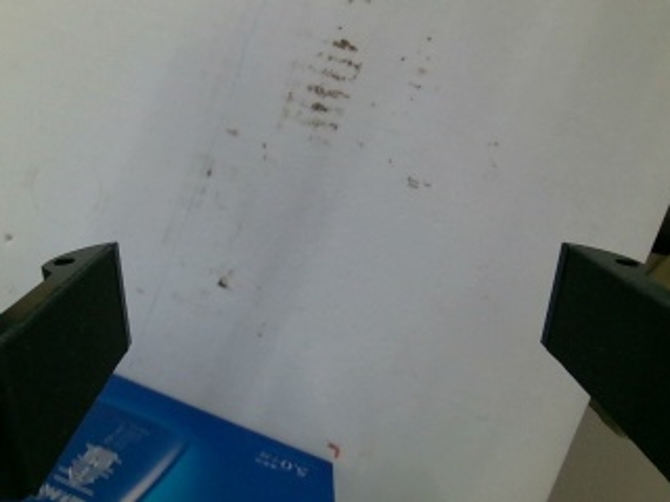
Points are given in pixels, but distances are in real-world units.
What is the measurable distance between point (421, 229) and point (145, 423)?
0.698 feet

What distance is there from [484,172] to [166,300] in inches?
9.08

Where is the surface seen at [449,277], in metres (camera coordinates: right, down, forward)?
(0.075, 0.017, 0.311)

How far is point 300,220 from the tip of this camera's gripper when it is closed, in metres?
0.20

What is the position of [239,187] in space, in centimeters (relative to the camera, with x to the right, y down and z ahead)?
(-6.5, -4.3, 30.3)

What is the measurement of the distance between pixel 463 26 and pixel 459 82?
0.04 metres

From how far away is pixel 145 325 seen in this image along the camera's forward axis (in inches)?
11.86

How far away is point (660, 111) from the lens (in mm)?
316

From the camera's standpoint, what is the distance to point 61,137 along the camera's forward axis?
297 millimetres

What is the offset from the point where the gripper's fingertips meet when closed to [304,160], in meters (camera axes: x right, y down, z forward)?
(-0.021, -0.068, 0.191)

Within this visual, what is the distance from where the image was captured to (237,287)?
30.4cm

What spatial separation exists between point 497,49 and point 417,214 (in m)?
0.12

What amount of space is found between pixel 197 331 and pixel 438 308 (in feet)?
0.54

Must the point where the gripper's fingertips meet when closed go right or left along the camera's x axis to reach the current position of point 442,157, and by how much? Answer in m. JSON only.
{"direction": "right", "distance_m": 0.071}

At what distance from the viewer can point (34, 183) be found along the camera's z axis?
0.30 meters

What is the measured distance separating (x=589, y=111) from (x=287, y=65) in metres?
0.20

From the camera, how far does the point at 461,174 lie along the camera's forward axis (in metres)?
0.31

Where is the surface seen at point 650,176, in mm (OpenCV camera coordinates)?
(206, -49, 317)

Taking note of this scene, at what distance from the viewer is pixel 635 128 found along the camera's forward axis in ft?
1.04

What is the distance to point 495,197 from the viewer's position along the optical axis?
31.2 cm

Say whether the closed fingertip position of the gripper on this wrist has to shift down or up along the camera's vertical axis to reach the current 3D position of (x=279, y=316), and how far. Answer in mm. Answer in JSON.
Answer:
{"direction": "down", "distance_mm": 37}

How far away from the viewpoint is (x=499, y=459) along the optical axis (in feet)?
1.03
